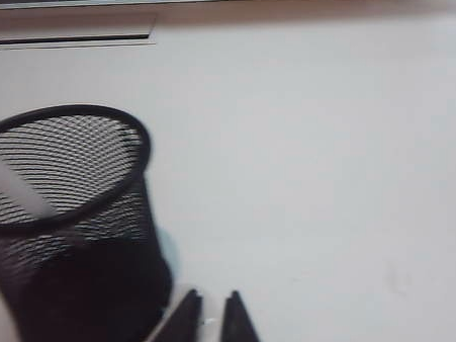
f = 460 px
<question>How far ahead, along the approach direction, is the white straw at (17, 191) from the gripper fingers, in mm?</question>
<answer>50 mm</answer>
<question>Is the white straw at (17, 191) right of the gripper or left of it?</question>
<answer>left</answer>
